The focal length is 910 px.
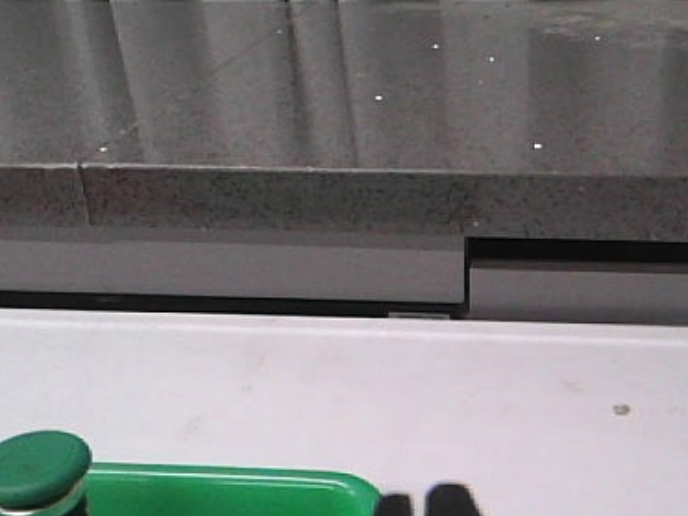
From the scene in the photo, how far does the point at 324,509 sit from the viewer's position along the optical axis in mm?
373

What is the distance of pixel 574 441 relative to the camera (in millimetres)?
434

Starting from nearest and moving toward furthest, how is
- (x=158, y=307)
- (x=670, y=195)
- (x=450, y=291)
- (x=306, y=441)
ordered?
(x=306, y=441) → (x=670, y=195) → (x=450, y=291) → (x=158, y=307)

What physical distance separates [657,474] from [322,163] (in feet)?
0.827

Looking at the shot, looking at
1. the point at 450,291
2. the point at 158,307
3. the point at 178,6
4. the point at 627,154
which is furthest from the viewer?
the point at 178,6

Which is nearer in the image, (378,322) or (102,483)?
(102,483)

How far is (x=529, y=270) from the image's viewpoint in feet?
1.777

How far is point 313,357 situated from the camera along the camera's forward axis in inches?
20.59

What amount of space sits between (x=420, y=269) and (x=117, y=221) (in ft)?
0.599

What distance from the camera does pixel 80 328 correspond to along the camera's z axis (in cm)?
57.3

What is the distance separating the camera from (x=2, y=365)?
0.536 metres

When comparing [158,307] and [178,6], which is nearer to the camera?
[158,307]

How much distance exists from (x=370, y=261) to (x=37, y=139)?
0.224 meters

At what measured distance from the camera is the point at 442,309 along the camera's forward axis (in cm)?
56.5

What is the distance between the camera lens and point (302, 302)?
579 millimetres

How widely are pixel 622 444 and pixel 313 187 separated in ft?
0.728

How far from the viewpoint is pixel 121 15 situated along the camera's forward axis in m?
0.990

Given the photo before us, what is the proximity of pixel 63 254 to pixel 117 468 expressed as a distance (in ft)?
0.742

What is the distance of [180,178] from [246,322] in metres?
0.096

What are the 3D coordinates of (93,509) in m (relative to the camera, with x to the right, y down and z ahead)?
(-0.105, 0.106, 0.391)

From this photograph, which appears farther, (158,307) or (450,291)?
(158,307)

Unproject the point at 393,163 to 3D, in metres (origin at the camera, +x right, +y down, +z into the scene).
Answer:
(0.028, -0.054, 0.526)

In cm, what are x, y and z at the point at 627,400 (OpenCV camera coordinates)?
(14.8, 7.4, 46.4)
